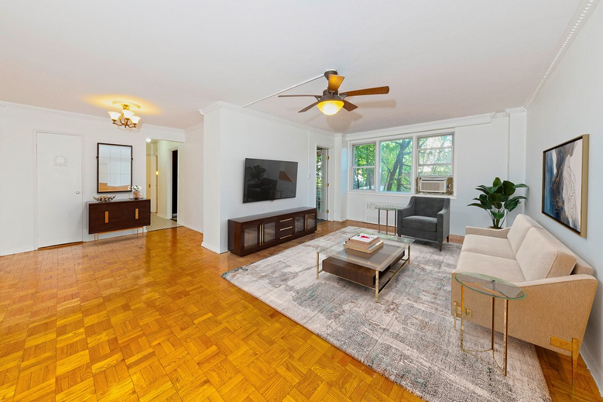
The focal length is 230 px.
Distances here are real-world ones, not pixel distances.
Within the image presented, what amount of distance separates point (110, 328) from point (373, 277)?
2524mm

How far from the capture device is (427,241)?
15.1ft

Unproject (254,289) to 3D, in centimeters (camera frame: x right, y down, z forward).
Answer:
(-56, 104, 271)

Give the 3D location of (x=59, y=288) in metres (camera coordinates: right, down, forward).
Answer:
(-2.84, 1.03, 2.70)

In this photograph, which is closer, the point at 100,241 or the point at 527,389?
the point at 527,389

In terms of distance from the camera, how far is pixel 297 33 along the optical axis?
2.06 meters

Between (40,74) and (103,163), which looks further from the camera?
(103,163)

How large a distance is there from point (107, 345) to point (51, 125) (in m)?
4.62

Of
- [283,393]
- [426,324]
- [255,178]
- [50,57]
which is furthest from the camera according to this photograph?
[255,178]

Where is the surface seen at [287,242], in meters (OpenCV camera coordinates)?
(-0.28, 0.84, 4.65)

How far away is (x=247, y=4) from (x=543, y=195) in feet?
12.9

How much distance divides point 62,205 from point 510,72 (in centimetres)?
751

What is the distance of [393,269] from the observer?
3.07 meters

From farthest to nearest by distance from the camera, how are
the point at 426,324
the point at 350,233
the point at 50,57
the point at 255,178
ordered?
the point at 350,233 → the point at 255,178 → the point at 50,57 → the point at 426,324

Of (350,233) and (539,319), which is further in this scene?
(350,233)

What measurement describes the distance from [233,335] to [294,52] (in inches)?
107

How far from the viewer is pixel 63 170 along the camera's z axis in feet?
14.4

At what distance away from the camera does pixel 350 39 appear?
2141mm

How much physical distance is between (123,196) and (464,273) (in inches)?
247

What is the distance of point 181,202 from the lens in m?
6.14

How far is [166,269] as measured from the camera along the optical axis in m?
3.31

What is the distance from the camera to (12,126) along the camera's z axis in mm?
3855

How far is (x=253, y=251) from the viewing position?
400cm
